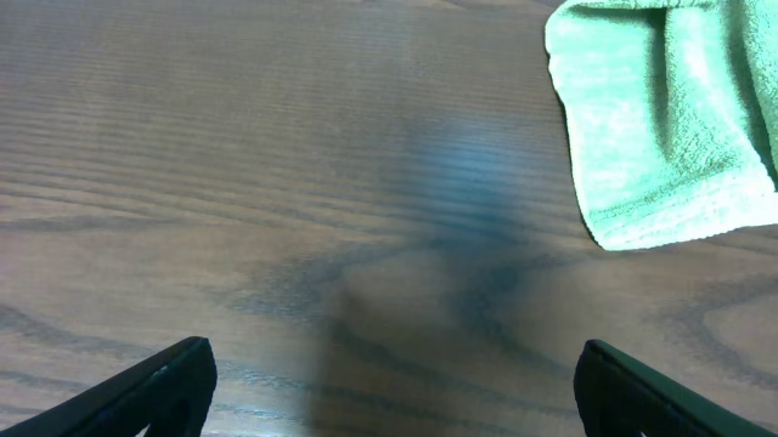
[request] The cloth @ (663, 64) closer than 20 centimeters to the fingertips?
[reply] no
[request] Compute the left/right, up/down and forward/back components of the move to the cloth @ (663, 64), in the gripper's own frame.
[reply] right: 18.3 centimeters, up: 5.0 centimeters and forward: 21.3 centimeters
